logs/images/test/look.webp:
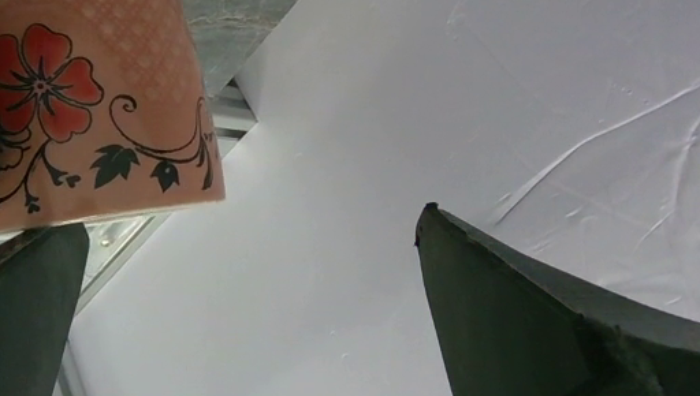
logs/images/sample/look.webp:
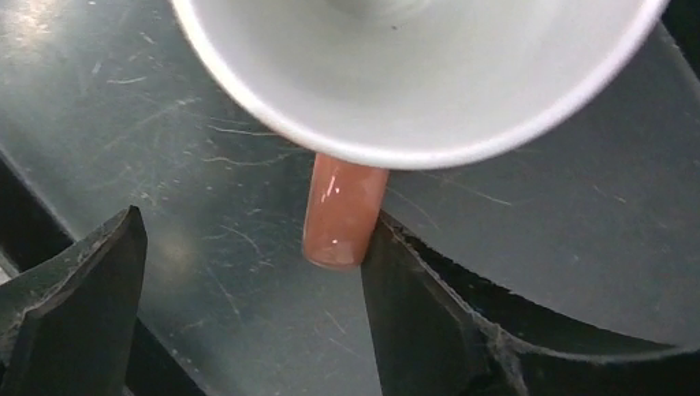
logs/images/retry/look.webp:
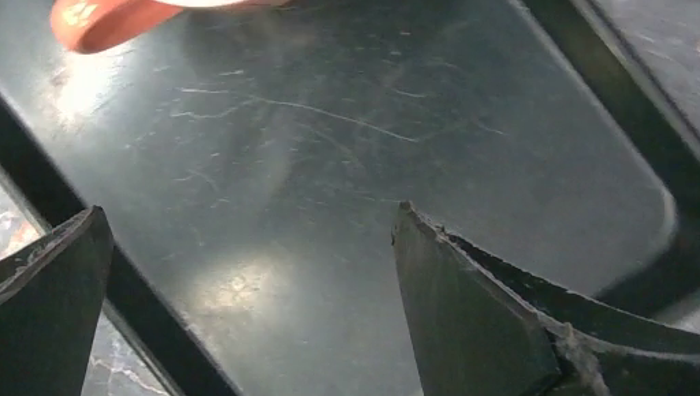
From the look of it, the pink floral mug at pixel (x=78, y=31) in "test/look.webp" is 4.9 in from the camera.
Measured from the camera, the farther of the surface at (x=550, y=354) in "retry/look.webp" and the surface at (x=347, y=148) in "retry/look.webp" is the surface at (x=347, y=148) in "retry/look.webp".
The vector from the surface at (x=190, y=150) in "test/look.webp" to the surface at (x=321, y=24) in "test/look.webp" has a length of 9.0 in.
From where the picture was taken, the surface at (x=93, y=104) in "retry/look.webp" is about 10.4 in away.
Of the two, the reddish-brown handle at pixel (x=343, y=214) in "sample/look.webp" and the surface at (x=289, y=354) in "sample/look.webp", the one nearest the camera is the reddish-brown handle at pixel (x=343, y=214) in "sample/look.webp".
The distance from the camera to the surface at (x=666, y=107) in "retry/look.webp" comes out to 9.5 in.
